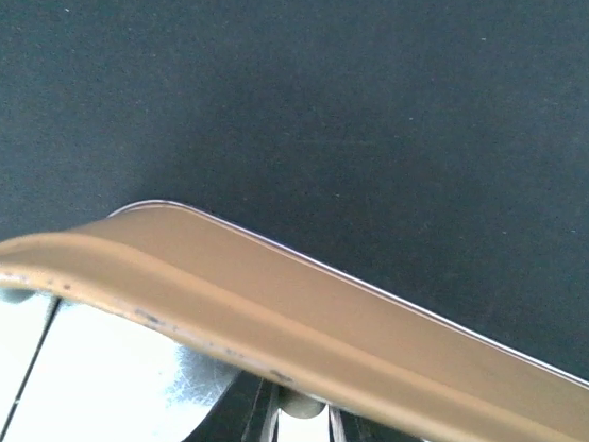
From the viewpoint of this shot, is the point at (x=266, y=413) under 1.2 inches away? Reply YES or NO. NO.
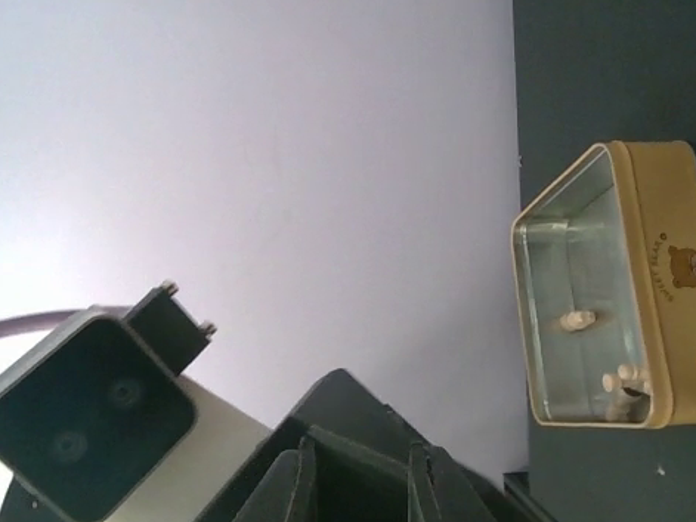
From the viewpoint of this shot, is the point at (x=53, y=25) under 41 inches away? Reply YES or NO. YES.
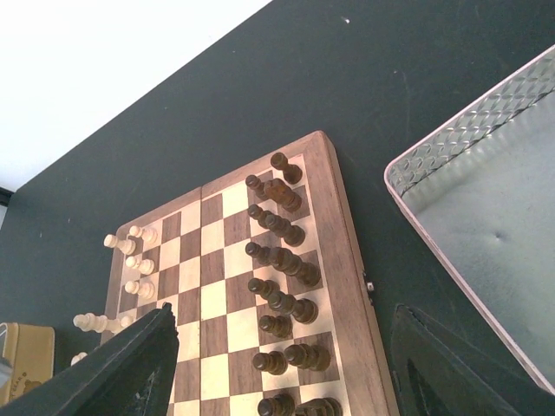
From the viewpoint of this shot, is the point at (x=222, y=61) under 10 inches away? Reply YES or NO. NO.
